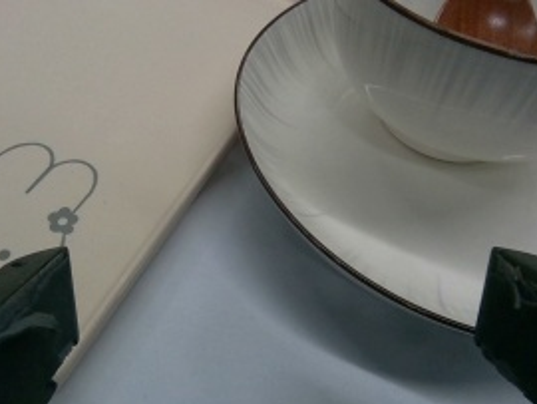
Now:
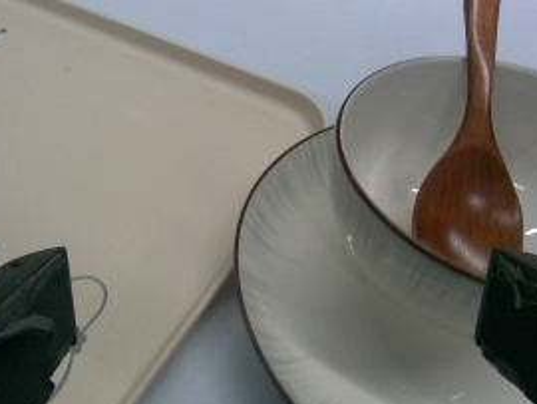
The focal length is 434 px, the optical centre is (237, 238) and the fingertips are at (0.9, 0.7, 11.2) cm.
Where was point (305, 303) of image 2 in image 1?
[314, 164]
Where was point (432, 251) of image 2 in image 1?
[465, 36]
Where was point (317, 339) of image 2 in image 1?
[331, 196]
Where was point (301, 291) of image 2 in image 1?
[309, 154]
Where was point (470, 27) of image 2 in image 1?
out of view
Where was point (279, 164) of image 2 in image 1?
[274, 25]
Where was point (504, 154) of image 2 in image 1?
out of view
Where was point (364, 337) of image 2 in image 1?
[381, 194]
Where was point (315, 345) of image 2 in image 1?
[329, 202]
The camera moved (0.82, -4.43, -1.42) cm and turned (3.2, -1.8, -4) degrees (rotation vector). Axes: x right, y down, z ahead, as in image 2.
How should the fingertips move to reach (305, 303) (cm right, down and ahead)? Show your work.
Same point in image 1: (314, 164)
Lens distortion: small
Corrected for the turn = (314, 164) rotated by (-3.2, 1.8, 4) degrees = (332, 194)
Shift in y = 194 - 303 = -109 px
Pixels from centre = 194 - 238 = -44 px
Depth = (focal length × move down - pixels from centre × move ahead) / shift = (434 × (-4.43) - (-44) × (-1.42)) / (-109) = (-1922.62 - 62.48) / (-109) = -1985.1 / (-109) = 18.2 cm
Right of the camera = (x - centre x) × depth / focal length = (305 - 237) × 18.2 / 434 = 2.9 cm
Down from the camera = (y - centre y) × depth / focal length = (303 - 238) × 18.2 / 434 = 2.7 cm
Offset = (right, down, depth) - fingertips = (2.9, 2.7, 18.2) - (0.9, 0.7, 11.2) = (2.0, 2.0, 7.0) cm
Between the fingers? no
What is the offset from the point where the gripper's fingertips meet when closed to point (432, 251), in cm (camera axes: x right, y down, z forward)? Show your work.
Same point in image 1: (465, 36)
Lens distortion: small
Corrected for the turn = (465, 36) rotated by (-3.2, 1.8, 4) degrees = (490, 78)
Shift in y = 78 - 251 = -173 px
Pixels from centre = 78 - 238 = -160 px
Depth = (focal length × move down - pixels from centre × move ahead) / shift = (434 × (-4.43) - (-160) × (-1.42)) / (-173) = (-1922.62 - 227.2) / (-173) = -2149.82 / (-173) = 12.4 cm
Right of the camera = (x - centre x) × depth / focal length = (432 - 237) × 12.4 / 434 = 5.6 cm
Down from the camera = (y - centre y) × depth / focal length = (251 - 238) × 12.4 / 434 = 0.4 cm
Offset = (right, down, depth) - fingertips = (5.6, 0.4, 12.4) - (0.9, 0.7, 11.2) = (4.7, -0.3, 1.2) cm
Between the fingers? maybe
